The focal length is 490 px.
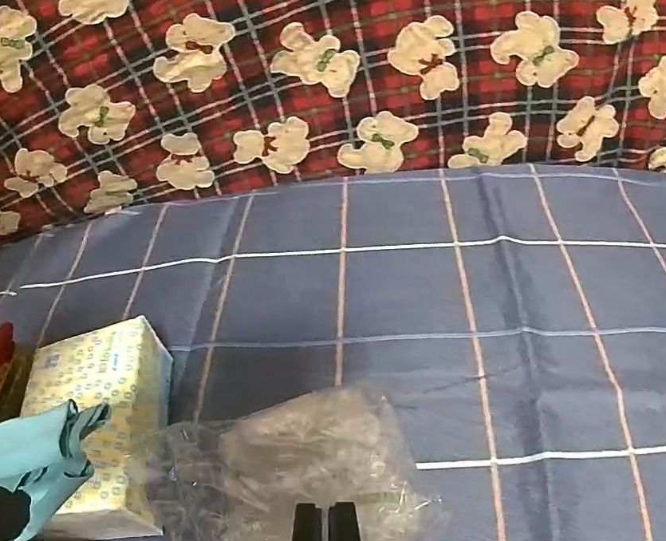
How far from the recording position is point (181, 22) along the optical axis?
351 millimetres

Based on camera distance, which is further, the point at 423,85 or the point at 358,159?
the point at 358,159

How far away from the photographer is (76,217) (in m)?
0.494

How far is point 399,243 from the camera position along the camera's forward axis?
38.9 cm

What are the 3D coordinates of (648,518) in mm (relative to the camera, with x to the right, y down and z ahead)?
(179, 124, 204)

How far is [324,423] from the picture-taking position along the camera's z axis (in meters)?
0.130

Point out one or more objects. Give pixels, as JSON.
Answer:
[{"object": "crumpled clear bag", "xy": [313, 460]}]

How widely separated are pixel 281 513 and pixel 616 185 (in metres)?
0.444

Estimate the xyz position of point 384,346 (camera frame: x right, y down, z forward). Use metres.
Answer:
(0.033, 0.049, 0.316)

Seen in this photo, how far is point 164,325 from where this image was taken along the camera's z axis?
0.362 metres

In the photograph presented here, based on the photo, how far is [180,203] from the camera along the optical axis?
0.483 metres

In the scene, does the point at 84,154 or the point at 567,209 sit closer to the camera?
the point at 567,209

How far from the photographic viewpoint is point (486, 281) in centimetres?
34.7

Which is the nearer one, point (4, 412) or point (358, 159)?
point (4, 412)

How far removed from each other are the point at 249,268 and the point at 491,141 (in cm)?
25.5

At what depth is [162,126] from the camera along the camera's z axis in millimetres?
423

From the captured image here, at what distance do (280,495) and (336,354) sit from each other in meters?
0.197

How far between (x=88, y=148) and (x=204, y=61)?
0.476 feet
